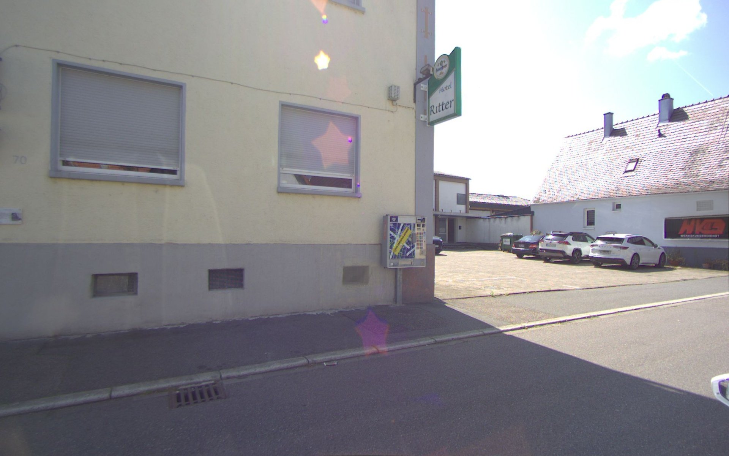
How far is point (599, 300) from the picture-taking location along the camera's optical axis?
28.6 ft

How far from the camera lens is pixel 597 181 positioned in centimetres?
2449

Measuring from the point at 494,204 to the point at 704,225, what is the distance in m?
21.5

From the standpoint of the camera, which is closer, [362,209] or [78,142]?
[78,142]

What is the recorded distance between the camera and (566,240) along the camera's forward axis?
19994 millimetres

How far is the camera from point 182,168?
6.05m

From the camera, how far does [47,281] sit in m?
5.19

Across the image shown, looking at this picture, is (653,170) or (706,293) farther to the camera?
(653,170)

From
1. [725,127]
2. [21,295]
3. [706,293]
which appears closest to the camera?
[21,295]

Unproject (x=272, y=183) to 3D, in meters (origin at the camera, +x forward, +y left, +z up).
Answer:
(6.75, 1.72, 0.82)

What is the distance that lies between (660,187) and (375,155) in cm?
2037

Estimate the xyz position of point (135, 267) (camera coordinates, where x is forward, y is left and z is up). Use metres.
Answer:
(5.72, 3.54, -0.54)

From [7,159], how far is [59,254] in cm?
137

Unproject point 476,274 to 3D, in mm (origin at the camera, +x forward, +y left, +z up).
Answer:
(13054, -3823, -1451)

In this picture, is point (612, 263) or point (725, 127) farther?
point (725, 127)

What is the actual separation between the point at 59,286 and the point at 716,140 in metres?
27.8

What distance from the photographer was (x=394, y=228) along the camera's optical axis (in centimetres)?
748

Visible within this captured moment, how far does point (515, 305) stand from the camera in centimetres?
782

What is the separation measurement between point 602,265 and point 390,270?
1451 cm

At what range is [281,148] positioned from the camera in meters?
6.98

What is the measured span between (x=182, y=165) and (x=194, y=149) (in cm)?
33

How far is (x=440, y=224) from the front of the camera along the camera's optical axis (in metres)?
33.1

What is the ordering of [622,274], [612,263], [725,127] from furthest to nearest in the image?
[725,127], [612,263], [622,274]
